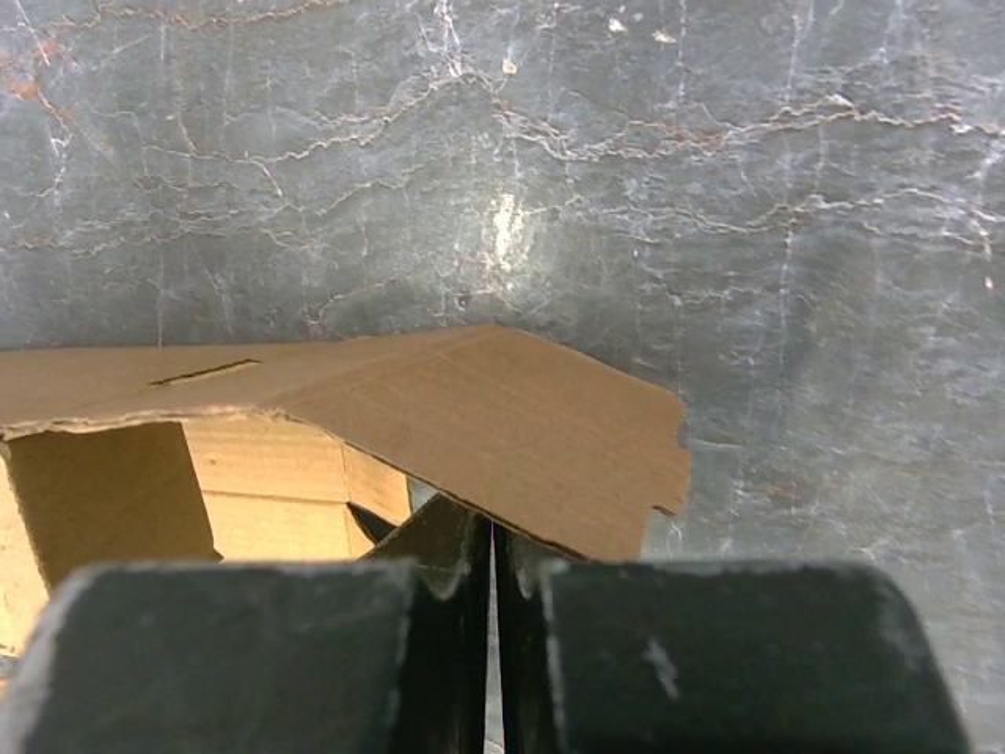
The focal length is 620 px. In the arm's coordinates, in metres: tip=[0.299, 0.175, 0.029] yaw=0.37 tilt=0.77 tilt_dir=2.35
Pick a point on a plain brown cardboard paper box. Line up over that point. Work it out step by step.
Plain brown cardboard paper box: at (242, 462)
Going straight down, the gripper lands at: (512, 435)
Offset right in the image ≈ -0.092 m
Offset up in the image ≈ -0.018 m
Image right, in the arm's axes = (cos(yaw), sin(yaw)) = (cos(0.37), sin(0.37)) = (0.932, 0.362)
Image up, in the arm's axes = (-sin(yaw), cos(yaw)) = (-0.362, 0.932)
Move = offset right · image right + offset up · image up = -0.092 · (0.932, 0.362) + (-0.018) · (-0.362, 0.932) = (-0.079, -0.050) m
Target = tip + move = (0.299, 0.175) + (-0.079, -0.050) = (0.220, 0.125) m
Distance to move = √((-0.079)² + (-0.050)²) = 0.093 m
Lined up before moving (within 0.02 m)? 0.093 ≥ 0.02, so no
